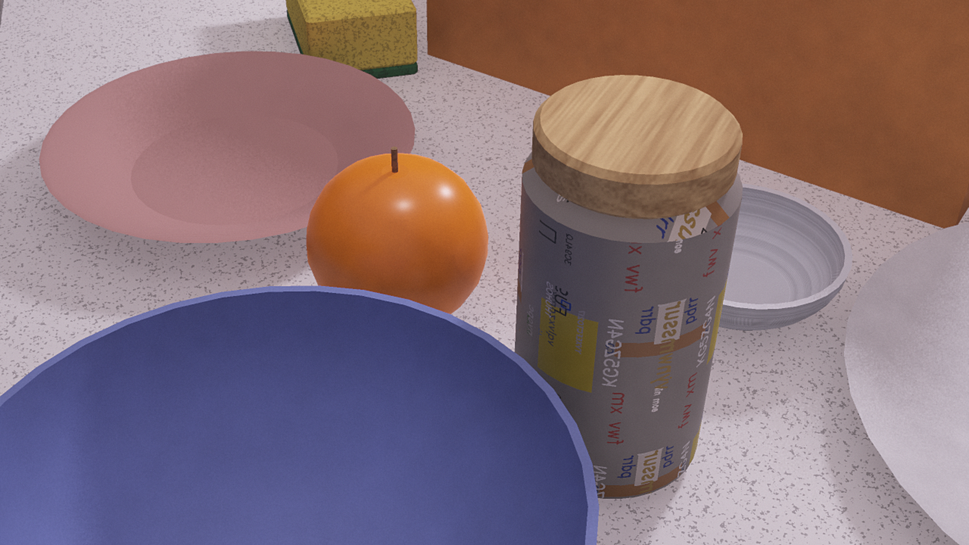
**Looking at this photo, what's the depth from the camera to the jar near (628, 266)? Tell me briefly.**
335 millimeters from the camera.

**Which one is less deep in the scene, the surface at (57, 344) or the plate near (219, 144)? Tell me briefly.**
The surface at (57, 344) is nearer the lens.

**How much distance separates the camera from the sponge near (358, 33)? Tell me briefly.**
Roughly 621 millimeters.

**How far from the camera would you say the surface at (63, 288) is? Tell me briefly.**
The surface at (63, 288) sits about 490 millimeters away.

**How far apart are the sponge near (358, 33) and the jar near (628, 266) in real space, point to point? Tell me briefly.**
331 millimeters or so.

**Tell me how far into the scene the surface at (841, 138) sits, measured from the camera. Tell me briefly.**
It's roughly 542 millimeters from the lens.

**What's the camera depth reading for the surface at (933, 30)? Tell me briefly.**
It's 492 millimeters away.

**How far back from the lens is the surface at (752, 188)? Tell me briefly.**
The camera is 509 millimeters from the surface at (752, 188).

